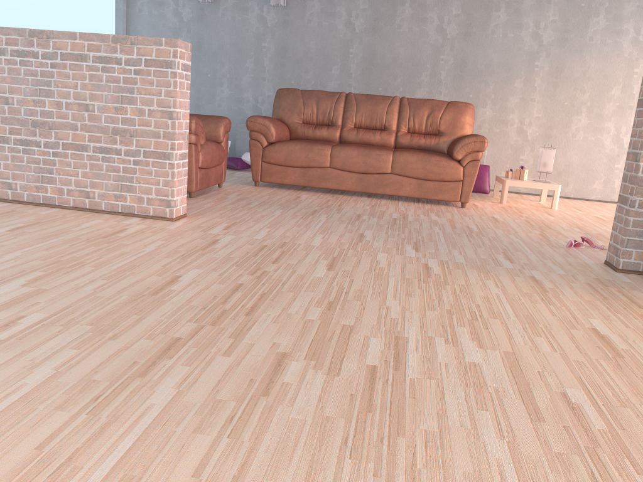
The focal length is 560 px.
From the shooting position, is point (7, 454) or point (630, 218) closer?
point (7, 454)

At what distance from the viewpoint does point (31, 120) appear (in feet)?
11.1

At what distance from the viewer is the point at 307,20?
653cm

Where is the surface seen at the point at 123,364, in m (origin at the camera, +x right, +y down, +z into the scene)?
(-0.54, 0.33, 1.51)

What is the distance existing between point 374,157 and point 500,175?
175cm

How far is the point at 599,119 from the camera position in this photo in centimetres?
627

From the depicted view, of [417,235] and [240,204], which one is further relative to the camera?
[240,204]

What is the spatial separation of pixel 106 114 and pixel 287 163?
81.1 inches

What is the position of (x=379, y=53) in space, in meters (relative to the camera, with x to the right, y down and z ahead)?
(0.68, -2.18, 6.49)

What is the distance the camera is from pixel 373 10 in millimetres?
6402

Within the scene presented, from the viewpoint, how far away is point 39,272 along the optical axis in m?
2.22

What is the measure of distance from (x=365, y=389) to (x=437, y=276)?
4.19 ft

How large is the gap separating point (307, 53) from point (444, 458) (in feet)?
19.9

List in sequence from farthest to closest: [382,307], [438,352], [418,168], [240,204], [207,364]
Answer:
[418,168] → [240,204] → [382,307] → [438,352] → [207,364]

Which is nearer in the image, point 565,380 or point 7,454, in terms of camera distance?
point 7,454

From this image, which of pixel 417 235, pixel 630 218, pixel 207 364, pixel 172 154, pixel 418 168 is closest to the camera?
pixel 207 364

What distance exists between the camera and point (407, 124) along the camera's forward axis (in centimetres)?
559

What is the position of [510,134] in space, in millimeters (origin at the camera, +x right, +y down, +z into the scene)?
(2194, -1233, 6453)

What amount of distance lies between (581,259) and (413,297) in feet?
5.01

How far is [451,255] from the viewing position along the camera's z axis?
3.13 meters

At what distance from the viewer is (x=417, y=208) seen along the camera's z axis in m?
4.74

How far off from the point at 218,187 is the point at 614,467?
420 cm

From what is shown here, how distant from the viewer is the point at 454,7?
6.27 meters
